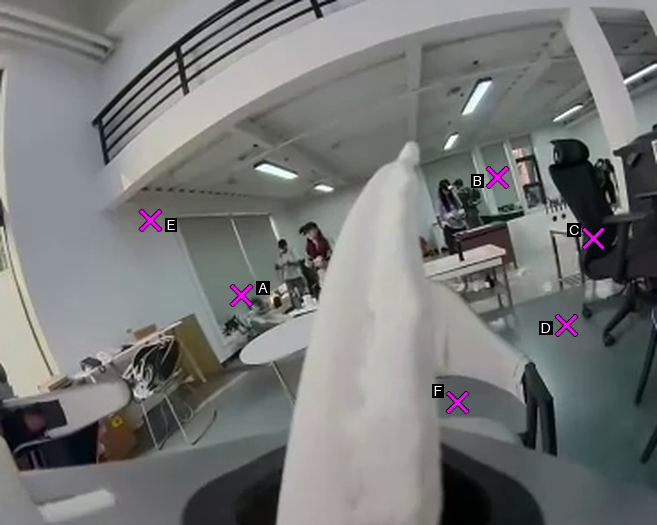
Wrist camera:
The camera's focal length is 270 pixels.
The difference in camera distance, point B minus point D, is 3.08 m.
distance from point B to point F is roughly 4.66 m
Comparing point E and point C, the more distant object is point E.
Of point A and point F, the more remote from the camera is point A.
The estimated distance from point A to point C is 5.15 m.
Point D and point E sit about 4.79 m from each other.
